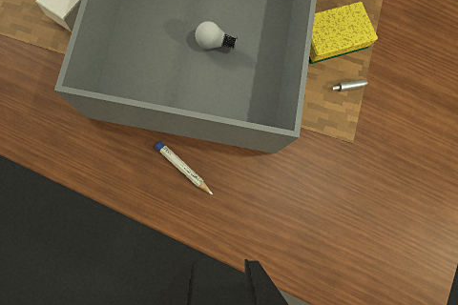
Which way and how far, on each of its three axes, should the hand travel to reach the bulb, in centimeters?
left 0.5 centimetres, up 13.1 centimetres, forward 29.6 centimetres
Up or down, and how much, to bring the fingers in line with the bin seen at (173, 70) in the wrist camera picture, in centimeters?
up 9.2 centimetres
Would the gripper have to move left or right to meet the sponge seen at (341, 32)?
right
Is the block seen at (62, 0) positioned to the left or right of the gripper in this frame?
left
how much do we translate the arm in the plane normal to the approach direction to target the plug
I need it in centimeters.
right 17.5 centimetres, up 7.2 centimetres
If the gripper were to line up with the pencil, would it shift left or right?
left
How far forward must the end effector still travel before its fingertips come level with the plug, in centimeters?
around 31.0 centimetres
